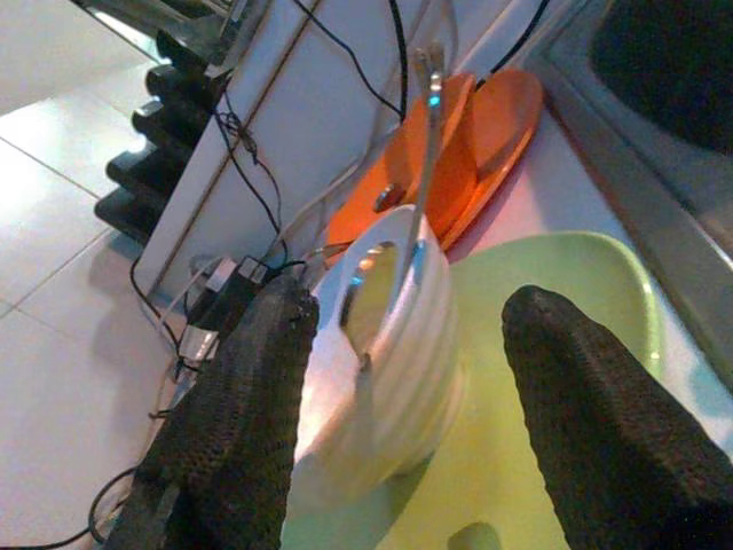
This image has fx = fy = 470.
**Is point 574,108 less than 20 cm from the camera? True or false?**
False

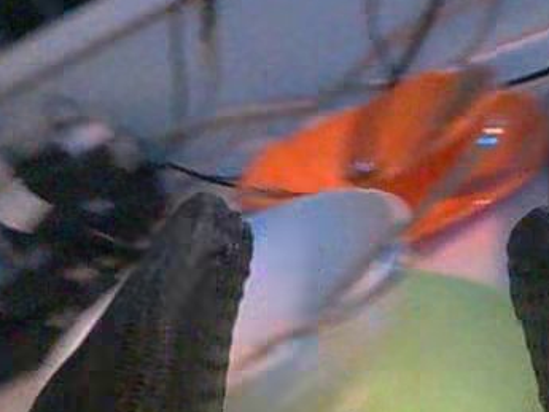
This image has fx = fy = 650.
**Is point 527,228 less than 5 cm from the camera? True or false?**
False

